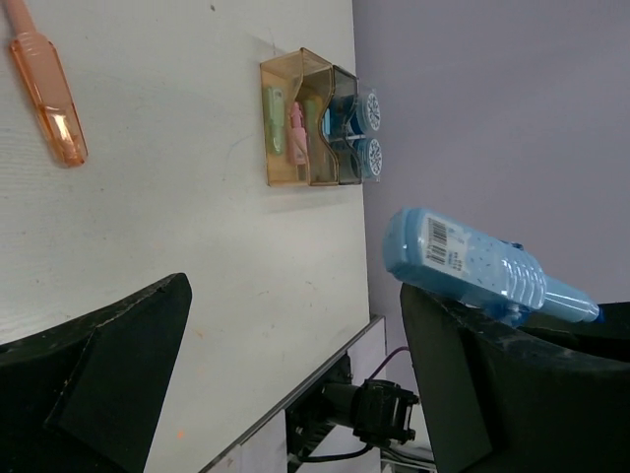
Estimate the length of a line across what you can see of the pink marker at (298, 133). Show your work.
Physical size ≈ 8.5 cm
Opposite edges: (298, 102), (298, 165)
Apparent size = 165 − 102 = 63 px
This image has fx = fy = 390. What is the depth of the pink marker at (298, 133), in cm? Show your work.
Depth = focal length × physical size / apparent size = 390 × 8.5 / 63 = 52.6 cm
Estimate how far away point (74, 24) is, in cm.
28.5
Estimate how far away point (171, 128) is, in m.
0.364
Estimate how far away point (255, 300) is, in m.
0.477
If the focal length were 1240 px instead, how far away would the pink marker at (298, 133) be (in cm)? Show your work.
Depth = focal length × physical size / apparent size = 1240 × 8.5 / 63 = 167.3 cm
